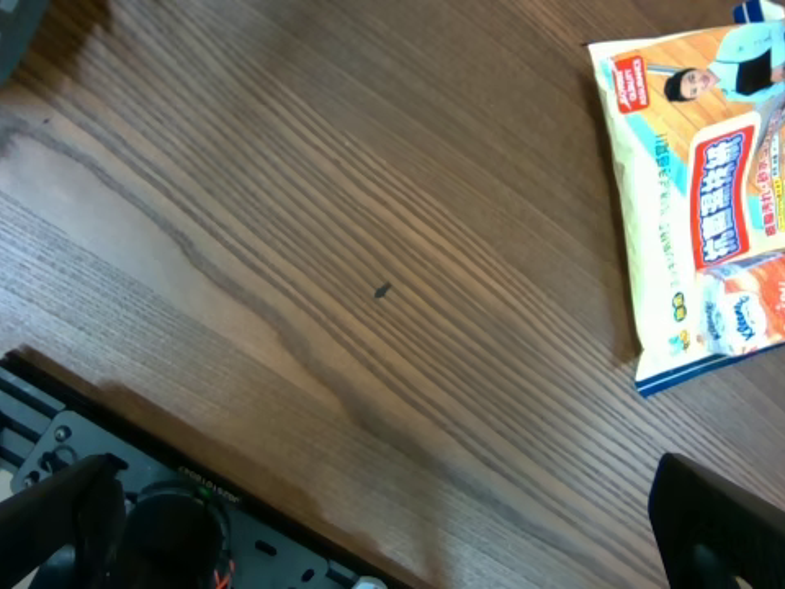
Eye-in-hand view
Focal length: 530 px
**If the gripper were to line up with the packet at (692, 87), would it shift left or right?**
Hmm, right.

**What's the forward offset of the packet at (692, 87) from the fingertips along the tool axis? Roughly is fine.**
Approximately 24 centimeters.

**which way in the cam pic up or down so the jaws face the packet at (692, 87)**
I'd say up.

